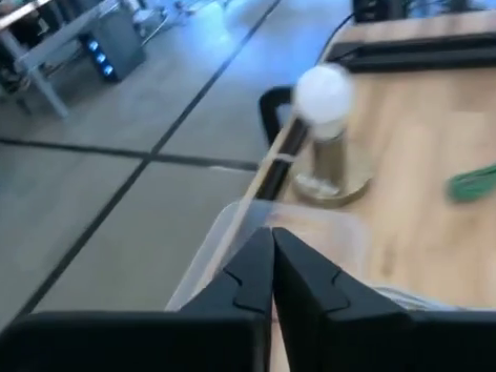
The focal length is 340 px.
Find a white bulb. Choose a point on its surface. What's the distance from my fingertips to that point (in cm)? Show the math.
Where the fingertips would meet: pixel (273, 245), depth ≈ 11.0 cm
White bulb: pixel (325, 88), depth ≈ 32.7 cm
Ahead = object depth − fingertip depth = 32.7 − 11.0 = 21.7 cm
Right of the fingertips ≈ 7.0 cm
Down from the fingertips ≈ -11.3 cm
Distance = √(ahead² + right² + down²) = √(21.7² + 7.0² + (-11.3)²) = 25.4 cm
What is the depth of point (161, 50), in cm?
357.7
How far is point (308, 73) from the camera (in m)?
0.33
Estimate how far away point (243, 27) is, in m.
3.29
